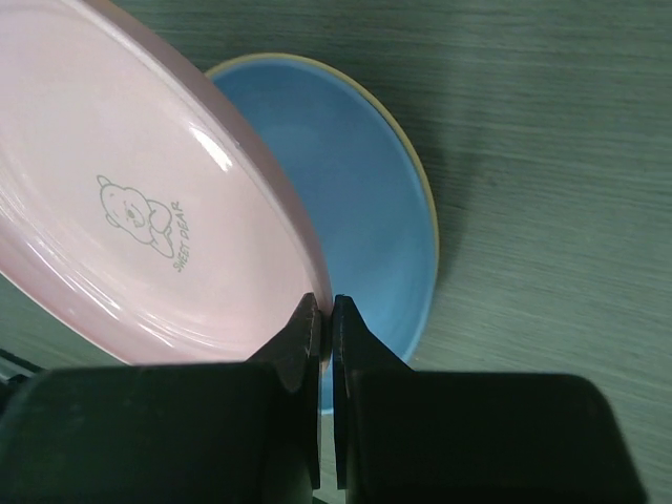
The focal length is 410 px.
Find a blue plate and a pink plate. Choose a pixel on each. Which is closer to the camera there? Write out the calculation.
Blue plate: at (351, 163), depth ≈ 22.8 cm
Pink plate: at (154, 226), depth ≈ 17.0 cm
Compare the depths: 17.0 < 22.8
Answer: pink plate
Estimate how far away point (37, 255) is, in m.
0.202
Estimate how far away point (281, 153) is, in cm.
24.5
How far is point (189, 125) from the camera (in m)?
0.127
